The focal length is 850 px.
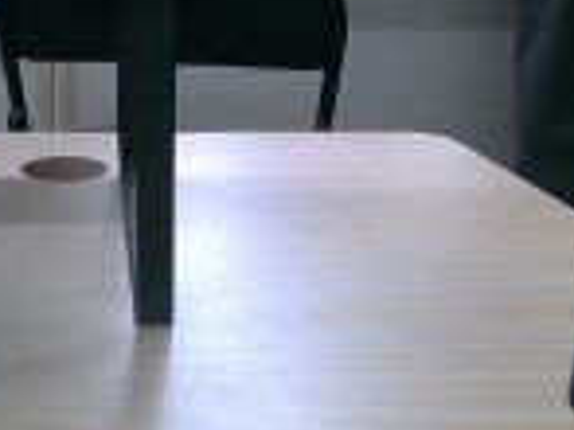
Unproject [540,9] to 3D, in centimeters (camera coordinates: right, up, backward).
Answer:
(36.6, 30.7, -137.8)

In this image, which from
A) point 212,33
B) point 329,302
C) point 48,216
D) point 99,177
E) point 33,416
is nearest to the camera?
point 33,416

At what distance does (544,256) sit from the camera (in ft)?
1.397

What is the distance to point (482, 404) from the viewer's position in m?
0.294

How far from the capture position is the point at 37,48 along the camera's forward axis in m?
1.023

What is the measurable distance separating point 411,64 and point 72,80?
611mm

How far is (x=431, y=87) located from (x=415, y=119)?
62 millimetres

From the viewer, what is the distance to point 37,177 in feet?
1.578

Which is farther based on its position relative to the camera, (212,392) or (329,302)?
(329,302)

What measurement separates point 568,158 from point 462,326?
1104 millimetres

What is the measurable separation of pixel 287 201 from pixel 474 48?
1.226 m

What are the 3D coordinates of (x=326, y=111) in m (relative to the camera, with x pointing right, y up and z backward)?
(0.046, 0.134, -1.140)

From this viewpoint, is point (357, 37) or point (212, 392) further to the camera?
point (357, 37)

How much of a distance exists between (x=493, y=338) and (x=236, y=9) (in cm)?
74.7

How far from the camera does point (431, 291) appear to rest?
0.376 m

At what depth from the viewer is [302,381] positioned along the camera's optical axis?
0.295 meters

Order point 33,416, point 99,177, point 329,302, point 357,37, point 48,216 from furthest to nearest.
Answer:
point 357,37
point 99,177
point 48,216
point 329,302
point 33,416

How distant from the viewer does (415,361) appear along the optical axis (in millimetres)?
318

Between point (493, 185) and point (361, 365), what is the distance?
24.9 cm

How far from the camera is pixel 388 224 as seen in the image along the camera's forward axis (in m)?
0.452

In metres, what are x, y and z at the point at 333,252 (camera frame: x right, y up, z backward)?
(0.020, -0.017, -0.411)

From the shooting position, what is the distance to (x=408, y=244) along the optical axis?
0.426 metres
